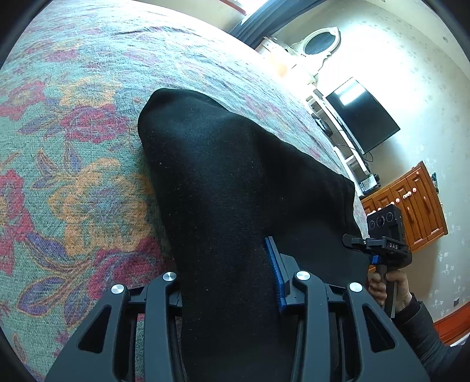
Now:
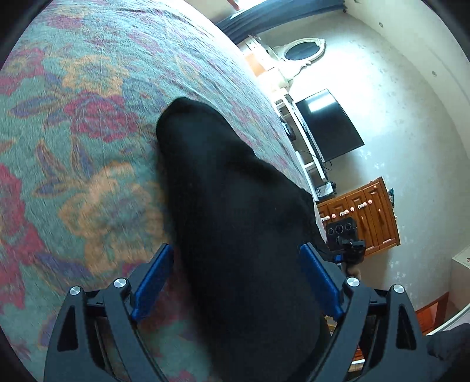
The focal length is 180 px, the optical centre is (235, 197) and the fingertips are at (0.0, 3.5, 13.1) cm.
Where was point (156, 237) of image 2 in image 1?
[136, 227]
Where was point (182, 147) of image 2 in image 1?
[164, 134]
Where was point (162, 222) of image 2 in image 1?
[146, 212]
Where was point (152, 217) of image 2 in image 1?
[133, 207]
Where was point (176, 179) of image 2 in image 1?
[157, 165]
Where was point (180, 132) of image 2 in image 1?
[162, 120]
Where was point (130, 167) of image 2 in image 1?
[117, 162]
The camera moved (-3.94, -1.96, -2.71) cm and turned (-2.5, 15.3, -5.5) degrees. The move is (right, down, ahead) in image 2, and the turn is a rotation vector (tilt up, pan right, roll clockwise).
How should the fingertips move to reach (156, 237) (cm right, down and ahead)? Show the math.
In image 1: (136, 227)
Lens distortion: too large to triangulate
Depth by eye: about 11.3 cm
Right of the camera: about -5.5 cm
Down from the camera: about 2.7 cm
From the fingertips = (right, down, depth) - fingertips = (-5.5, 2.7, 11.3) - (0.0, 3.5, 13.1) = (-5.5, -0.8, -1.8) cm
Between the fingers? no
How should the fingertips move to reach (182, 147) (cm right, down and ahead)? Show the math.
In image 1: (164, 134)
Lens distortion: significant, but it mostly cancels in the depth
With the camera's turn undone = (164, 134) rotated by (2.5, -15.3, 5.5) degrees = (107, 104)
Shift in x = 107 - 182 = -75 px
Pixels from centre = 107 - 235 = -128 px
Depth = (focal length * move right - pixels from centre * move ahead) / shift = (180 * (-3.94) - (-128) * (-2.71)) / (-75) = (-709.2 - 346.88) / (-75) = -1056.08 / (-75) = 14.1 cm
Right of the camera: about -4.4 cm
Down from the camera: about -4.1 cm
From the fingertips = (right, down, depth) - fingertips = (-4.4, -4.1, 14.1) - (0.0, 3.5, 13.1) = (-4.4, -7.6, 1.0) cm
Between the fingers? no
